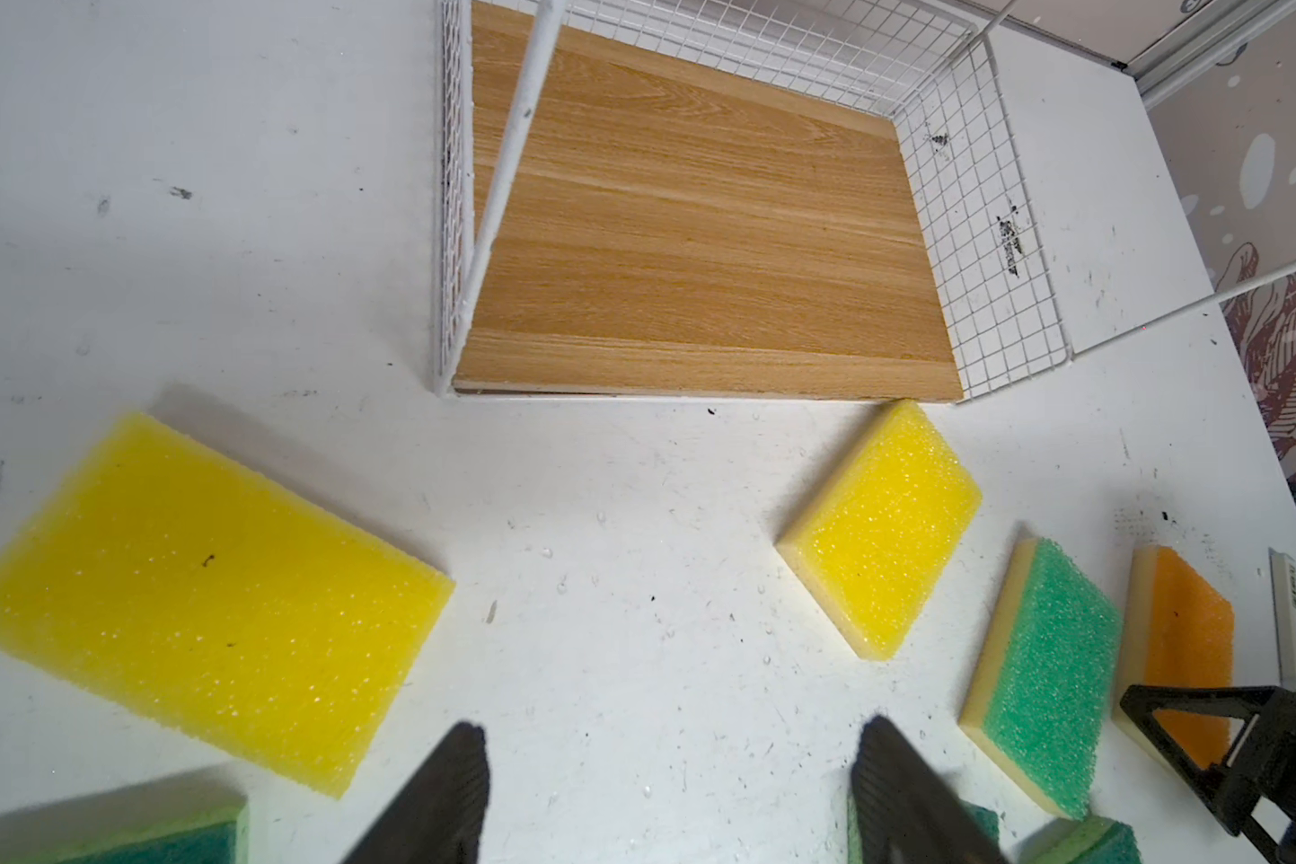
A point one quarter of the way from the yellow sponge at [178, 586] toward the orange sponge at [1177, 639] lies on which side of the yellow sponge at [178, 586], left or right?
right
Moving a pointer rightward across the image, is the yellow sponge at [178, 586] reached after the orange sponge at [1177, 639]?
no
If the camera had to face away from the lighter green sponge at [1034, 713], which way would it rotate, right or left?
left
